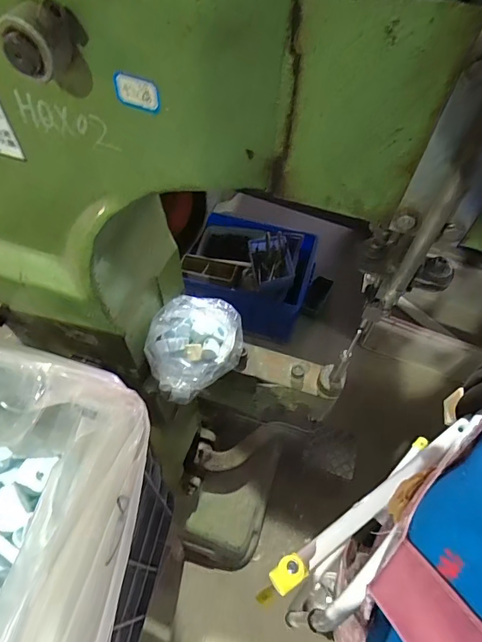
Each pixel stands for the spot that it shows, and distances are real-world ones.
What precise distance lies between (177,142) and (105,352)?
1.165ft

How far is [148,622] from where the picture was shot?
3.821ft

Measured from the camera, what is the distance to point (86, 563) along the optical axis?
0.305 m

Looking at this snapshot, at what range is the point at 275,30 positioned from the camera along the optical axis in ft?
0.616

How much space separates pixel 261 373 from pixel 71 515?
304 mm

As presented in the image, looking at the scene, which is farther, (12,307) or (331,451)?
(331,451)

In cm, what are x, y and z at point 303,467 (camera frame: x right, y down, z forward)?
(21.6, 50.9, 144.4)

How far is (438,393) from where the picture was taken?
1.593m

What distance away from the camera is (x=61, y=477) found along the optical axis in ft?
1.115

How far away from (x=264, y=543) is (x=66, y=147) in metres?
1.278

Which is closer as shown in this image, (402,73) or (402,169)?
(402,73)

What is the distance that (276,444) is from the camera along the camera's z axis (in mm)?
1425

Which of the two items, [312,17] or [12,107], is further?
[12,107]

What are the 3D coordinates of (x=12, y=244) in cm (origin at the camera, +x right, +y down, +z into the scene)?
(-23.5, -7.9, 42.9)

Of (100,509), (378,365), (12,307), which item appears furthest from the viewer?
(378,365)

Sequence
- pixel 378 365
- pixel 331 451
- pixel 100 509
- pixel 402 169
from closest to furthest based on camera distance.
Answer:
1. pixel 402 169
2. pixel 100 509
3. pixel 331 451
4. pixel 378 365

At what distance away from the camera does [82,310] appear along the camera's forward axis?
0.454 metres

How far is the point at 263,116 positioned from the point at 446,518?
0.795ft

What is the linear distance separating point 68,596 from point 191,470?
0.923 m

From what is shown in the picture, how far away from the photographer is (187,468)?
117.7 cm

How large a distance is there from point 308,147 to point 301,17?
67 mm

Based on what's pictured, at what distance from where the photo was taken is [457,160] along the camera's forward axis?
8.33 inches

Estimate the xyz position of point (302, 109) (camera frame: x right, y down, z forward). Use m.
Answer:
(0.033, -0.112, 0.222)
